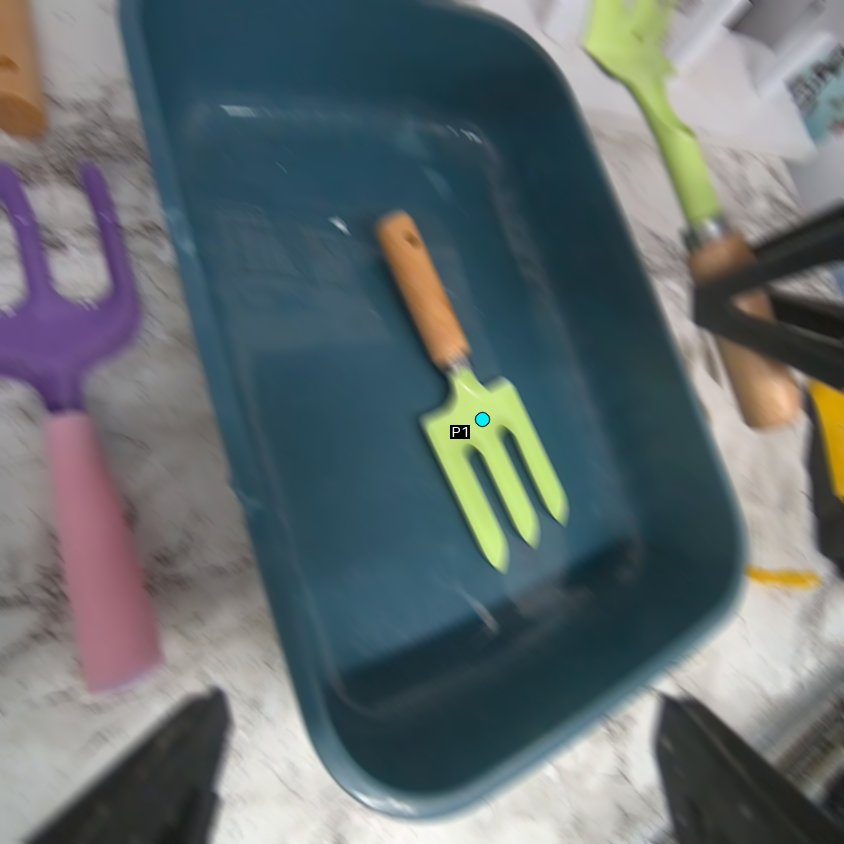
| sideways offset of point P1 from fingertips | 26 mm right |
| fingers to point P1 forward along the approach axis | 203 mm |
